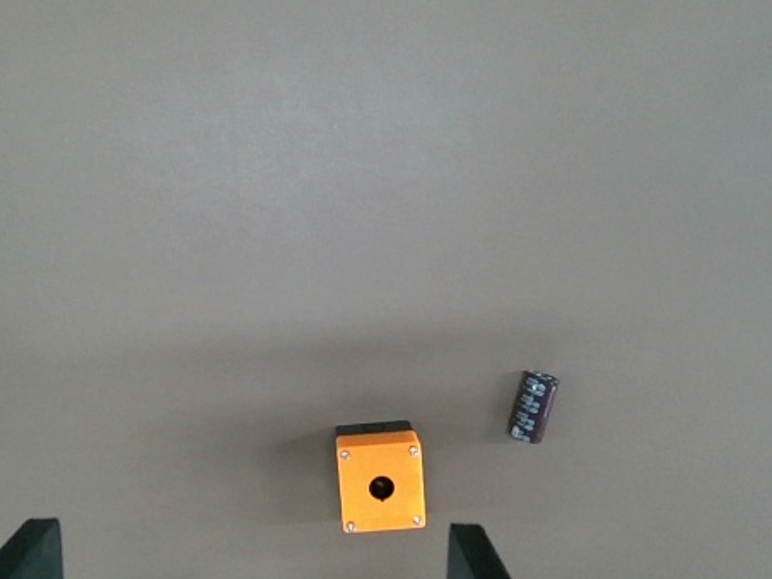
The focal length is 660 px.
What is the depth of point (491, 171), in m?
0.59
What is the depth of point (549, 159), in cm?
59.2
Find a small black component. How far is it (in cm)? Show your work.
Position in the image: (533, 405)
Edge pixels: (521, 441), (541, 373)
Size in the image = √((541 − 521)² + (441 − 373)²) = 71 px
True size ≈ 6.6 cm
Distance from the camera = focal length × true size ÷ size in the image = 660 × 6.6 ÷ 71 = 61.4 cm
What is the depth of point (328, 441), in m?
0.63
